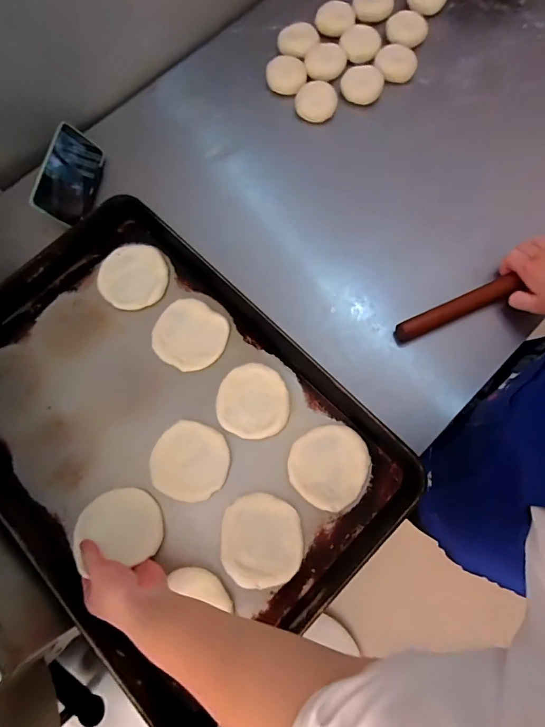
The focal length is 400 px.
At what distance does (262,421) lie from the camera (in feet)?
1.747

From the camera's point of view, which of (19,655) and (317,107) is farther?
(317,107)

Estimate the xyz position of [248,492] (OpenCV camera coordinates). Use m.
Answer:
(-0.030, 0.164, 0.509)

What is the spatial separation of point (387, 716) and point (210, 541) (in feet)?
0.988

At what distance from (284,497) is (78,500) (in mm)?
269

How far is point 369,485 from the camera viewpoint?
0.511 meters

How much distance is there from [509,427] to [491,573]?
0.758 ft

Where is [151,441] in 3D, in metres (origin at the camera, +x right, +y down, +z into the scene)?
(-0.166, 0.108, 0.547)

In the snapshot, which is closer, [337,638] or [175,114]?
[175,114]

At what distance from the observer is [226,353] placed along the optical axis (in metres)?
0.568

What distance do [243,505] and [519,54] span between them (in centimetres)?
92.5

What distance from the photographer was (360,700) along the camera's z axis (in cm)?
24.7

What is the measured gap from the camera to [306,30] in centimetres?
72.1

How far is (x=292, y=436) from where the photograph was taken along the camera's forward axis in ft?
1.726

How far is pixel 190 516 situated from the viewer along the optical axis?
50.4 centimetres

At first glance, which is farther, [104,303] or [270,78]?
[270,78]

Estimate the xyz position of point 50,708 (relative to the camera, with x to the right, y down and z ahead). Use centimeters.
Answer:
(-23.0, 35.8, 41.4)

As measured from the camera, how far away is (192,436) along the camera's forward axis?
53.2cm

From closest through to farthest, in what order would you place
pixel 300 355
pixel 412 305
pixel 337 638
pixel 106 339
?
pixel 300 355 → pixel 106 339 → pixel 412 305 → pixel 337 638

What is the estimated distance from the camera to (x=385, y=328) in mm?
907

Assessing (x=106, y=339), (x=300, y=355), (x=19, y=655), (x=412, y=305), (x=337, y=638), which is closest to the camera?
(x=19, y=655)

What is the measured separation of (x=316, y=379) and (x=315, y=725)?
1.141 feet

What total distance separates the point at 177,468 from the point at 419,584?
84.3cm
